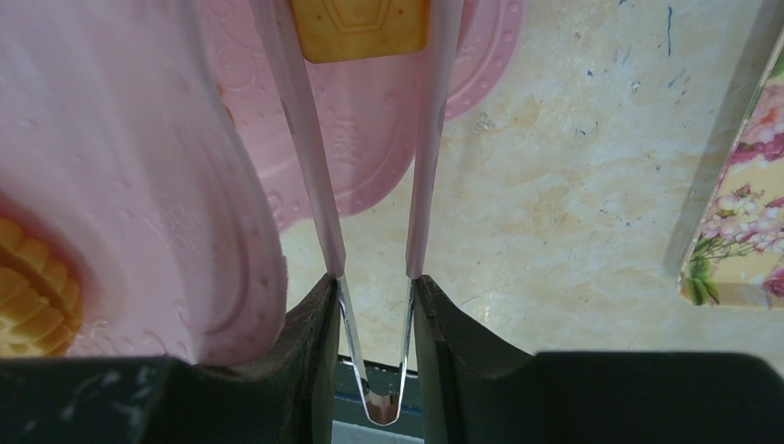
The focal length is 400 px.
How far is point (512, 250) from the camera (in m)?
0.295
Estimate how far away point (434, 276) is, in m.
0.323
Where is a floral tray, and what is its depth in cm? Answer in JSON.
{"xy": [733, 264], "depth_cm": 26.8}
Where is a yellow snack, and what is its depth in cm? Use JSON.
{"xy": [349, 30], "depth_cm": 11.6}
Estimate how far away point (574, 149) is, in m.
0.242
